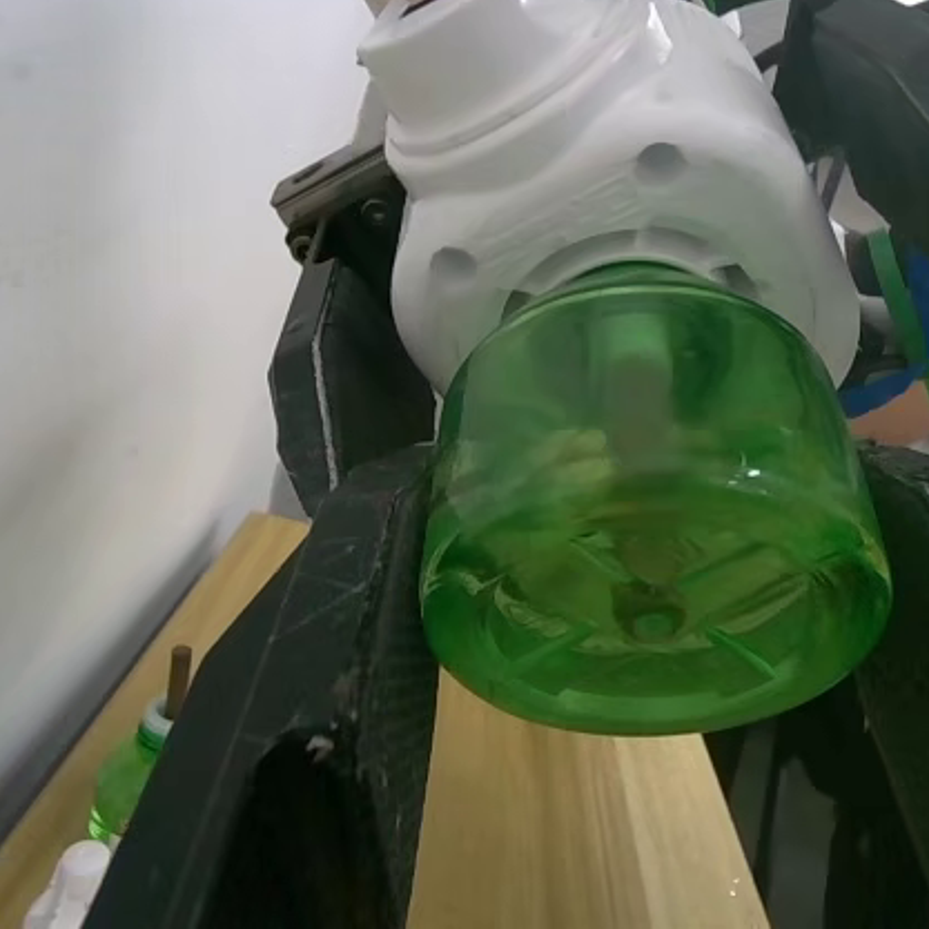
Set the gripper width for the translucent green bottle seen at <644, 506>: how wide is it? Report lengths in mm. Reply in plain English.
The translucent green bottle seen at <644, 506> measures 42 mm across.
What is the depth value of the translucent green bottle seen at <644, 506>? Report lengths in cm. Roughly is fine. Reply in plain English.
Along the camera's viewing axis, the translucent green bottle seen at <644, 506> is 8 cm out.
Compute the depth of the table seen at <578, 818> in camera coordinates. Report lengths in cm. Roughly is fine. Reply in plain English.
Looking through the camera, the table seen at <578, 818> is about 37 cm away.
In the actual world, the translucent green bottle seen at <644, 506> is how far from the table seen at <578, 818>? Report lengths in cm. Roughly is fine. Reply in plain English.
The translucent green bottle seen at <644, 506> and the table seen at <578, 818> are 33 cm apart.
